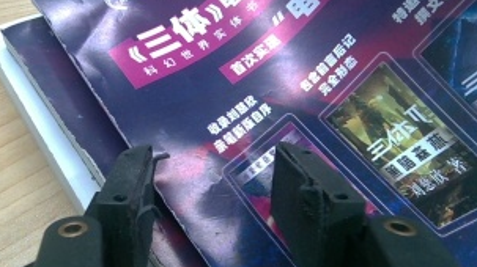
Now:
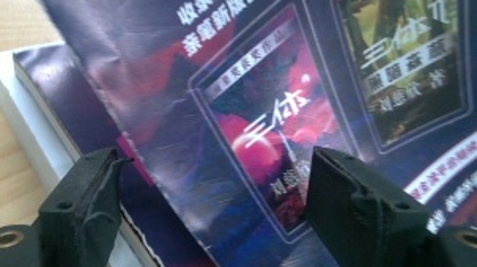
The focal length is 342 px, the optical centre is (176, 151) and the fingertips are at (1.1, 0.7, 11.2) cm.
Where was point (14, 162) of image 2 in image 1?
[14, 128]
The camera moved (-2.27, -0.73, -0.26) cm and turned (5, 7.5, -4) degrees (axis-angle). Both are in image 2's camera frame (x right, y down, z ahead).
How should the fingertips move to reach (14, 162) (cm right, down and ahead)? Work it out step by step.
In image 1: (14, 128)
Lens distortion: small
Without the rotation = (14, 128) rotated by (-5, -7.5, 4) degrees = (-43, 144)
Disparity in x = -43 - 14 = -57 px
Pixels from centre = -43 - 176 = -219 px
Depth = (focal length × move right - pixels from centre × move ahead) / disparity = (342 × (-2.27) - (-219) × (-0.26)) / (-57) = (-776.34 - 56.94) / (-57) = -833.28 / (-57) = 14.6 cm
Right of the camera = (x - centre x) × depth / focal length = (14 - 176) × 14.6 / 342 = -6.9 cm
Down from the camera = (y - centre y) × depth / focal length = (162 - 151) × 14.6 / 342 = 0.5 cm
Offset = (right, down, depth) - fingertips = (-6.9, 0.5, 14.6) - (1.1, 0.7, 11.2) = (-8.0, -0.2, 3.4) cm
Between the fingers? no
